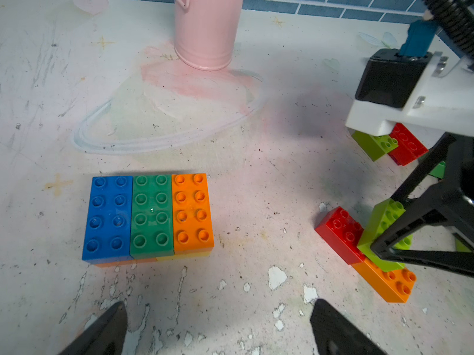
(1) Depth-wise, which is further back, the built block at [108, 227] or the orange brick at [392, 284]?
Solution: the orange brick
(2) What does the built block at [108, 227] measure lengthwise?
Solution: about 6.5 centimeters
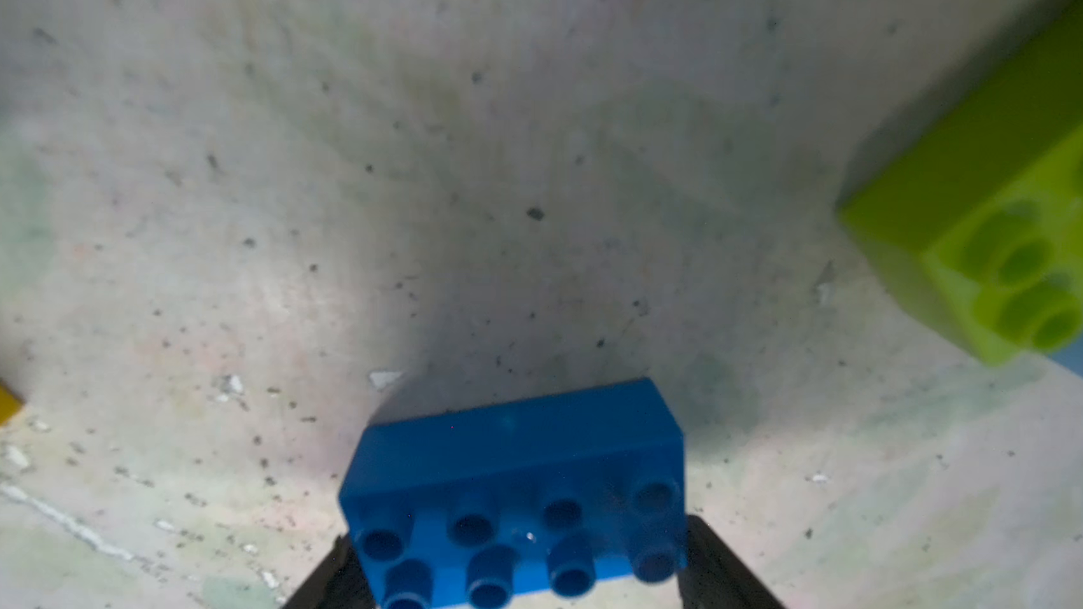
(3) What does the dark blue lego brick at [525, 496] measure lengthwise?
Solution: about 6.2 centimeters
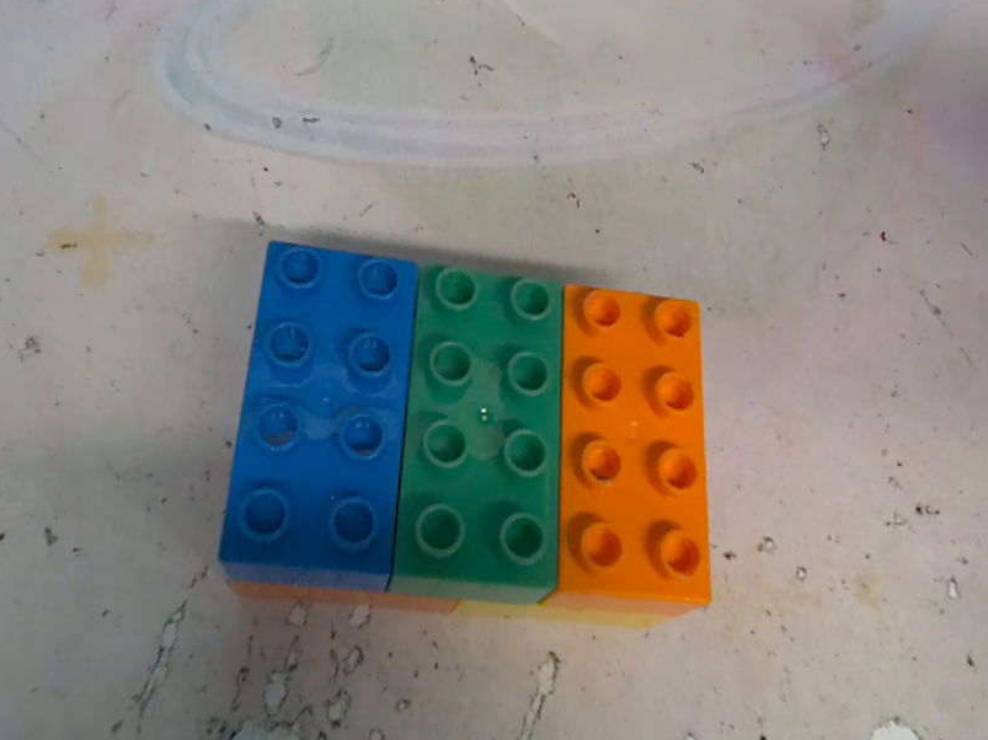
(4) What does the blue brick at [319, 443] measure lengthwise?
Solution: about 6.5 centimeters
